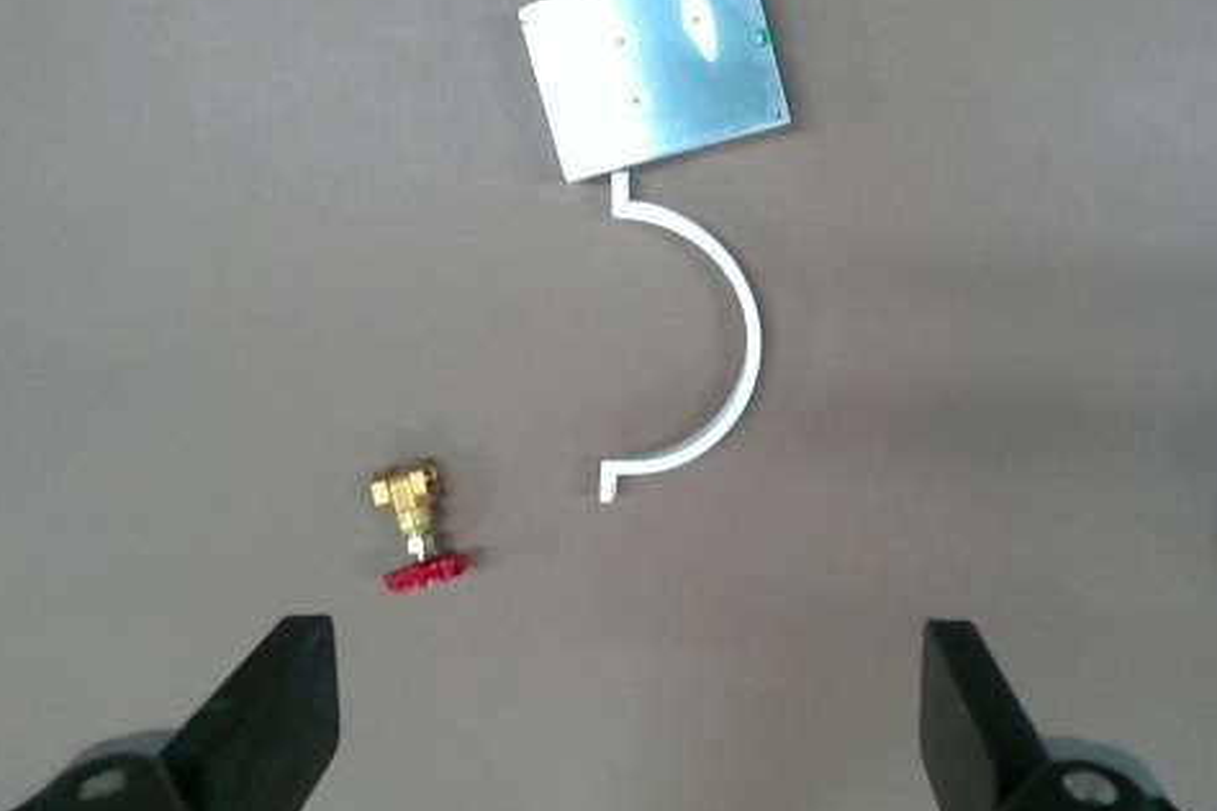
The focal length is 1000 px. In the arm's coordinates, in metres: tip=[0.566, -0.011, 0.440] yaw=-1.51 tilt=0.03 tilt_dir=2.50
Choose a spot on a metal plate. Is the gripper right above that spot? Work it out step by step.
Metal plate: at (653, 57)
Where the gripper would land: (687, 321)
Offset right in the picture: about -0.015 m
Offset up in the picture: about 0.152 m
Picture right, in the arm's axes = (cos(yaw), sin(yaw)) = (cos(-1.51), sin(-1.51)) = (0.061, -0.998)
Picture up, in the arm's axes = (-sin(yaw), cos(yaw)) = (0.998, 0.061)
Move = offset right * picture right + offset up * picture up = -0.015 * (0.061, -0.998) + 0.152 * (0.998, 0.061) = (0.151, 0.024) m
Goal = tip + move = (0.566, -0.011) + (0.151, 0.024) = (0.717, 0.013) m
Distance to move = sqrt(0.151^2 + 0.024^2) = 0.153 m
Lined up (within 0.02 m)? 0.153 >= 0.02, so no
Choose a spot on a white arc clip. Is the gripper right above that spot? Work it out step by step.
White arc clip: at (753, 345)
Where the gripper would land: (687, 321)
Offset right in the picture: about 0.039 m
Offset up in the picture: about -0.012 m
Picture right, in the arm's axes = (cos(yaw), sin(yaw)) = (cos(-1.51), sin(-1.51)) = (0.061, -0.998)
Picture up, in the arm's axes = (-sin(yaw), cos(yaw)) = (0.998, 0.061)
Move = offset right * picture right + offset up * picture up = 0.039 * (0.061, -0.998) + (-0.012) * (0.998, 0.061) = (-0.010, -0.040) m
Goal = tip + move = (0.566, -0.011) + (-0.010, -0.040) = (0.556, -0.051) m
Distance to move = sqrt((-0.010)^2 + (-0.040)^2) = 0.041 m
Lined up (within 0.02 m)? 0.041 >= 0.02, so no
